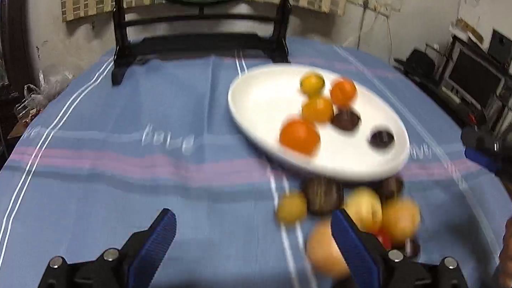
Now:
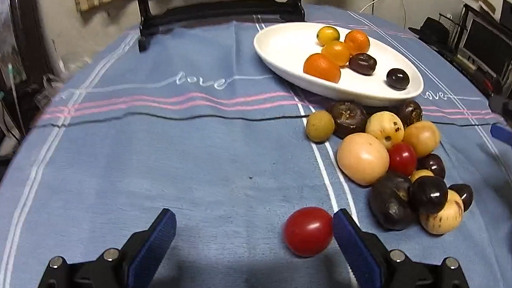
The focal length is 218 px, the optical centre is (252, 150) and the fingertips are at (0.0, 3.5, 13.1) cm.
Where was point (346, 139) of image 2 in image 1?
[318, 224]
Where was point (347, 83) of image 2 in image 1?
[326, 153]
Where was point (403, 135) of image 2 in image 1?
[380, 222]
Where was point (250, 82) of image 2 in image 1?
[220, 149]
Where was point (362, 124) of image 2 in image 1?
[337, 202]
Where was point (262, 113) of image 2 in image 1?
[230, 190]
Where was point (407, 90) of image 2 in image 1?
[391, 156]
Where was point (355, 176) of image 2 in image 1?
[323, 270]
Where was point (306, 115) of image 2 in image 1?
[278, 195]
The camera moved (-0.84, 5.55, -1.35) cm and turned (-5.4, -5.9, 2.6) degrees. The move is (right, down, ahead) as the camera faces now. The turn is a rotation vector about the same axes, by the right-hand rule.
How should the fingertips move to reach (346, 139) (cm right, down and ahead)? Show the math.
Match in image 1: (318, 224)
Lens distortion: too large to triangulate
Depth by eye: about 16.7 cm
Right of the camera: about 7.7 cm
Down from the camera: about -0.9 cm
From the fingertips = (right, down, depth) - fingertips = (7.7, -0.9, 16.7) - (0.0, 3.5, 13.1) = (7.7, -4.4, 3.6) cm
Would closing now pinch that exact spot? no
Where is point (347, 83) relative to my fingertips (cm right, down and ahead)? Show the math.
Match in image 1: (326, 153)
Lens distortion: too large to triangulate
Depth by eye: about 25.6 cm
Right of the camera: about 12.4 cm
Down from the camera: about -8.8 cm
From the fingertips = (right, down, depth) - fingertips = (12.4, -8.8, 25.6) - (0.0, 3.5, 13.1) = (12.4, -12.3, 12.5) cm
Would closing now pinch that exact spot? no
